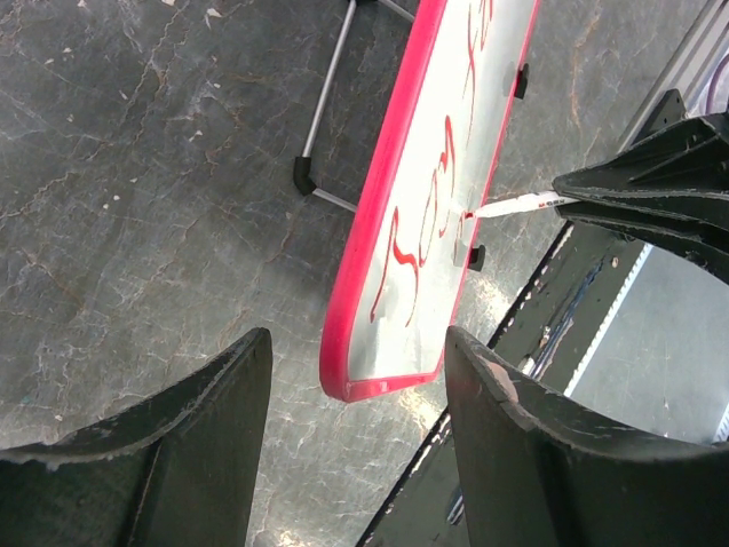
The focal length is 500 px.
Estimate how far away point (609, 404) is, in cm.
55.1
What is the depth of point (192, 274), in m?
0.295
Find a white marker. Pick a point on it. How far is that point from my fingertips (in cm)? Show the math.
Where the fingertips would meet: at (356, 338), depth ≈ 14.9 cm
White marker: at (535, 200), depth ≈ 29.1 cm
Ahead = object depth - fingertip depth = 29.1 - 14.9 = 14.2 cm
Right of the fingertips ≈ 10.4 cm
Down from the fingertips ≈ -6.3 cm
Total distance = √(ahead² + right² + down²) = √(14.2² + 10.4² + (-6.3)²) = 18.7 cm
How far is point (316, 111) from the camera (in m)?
0.333
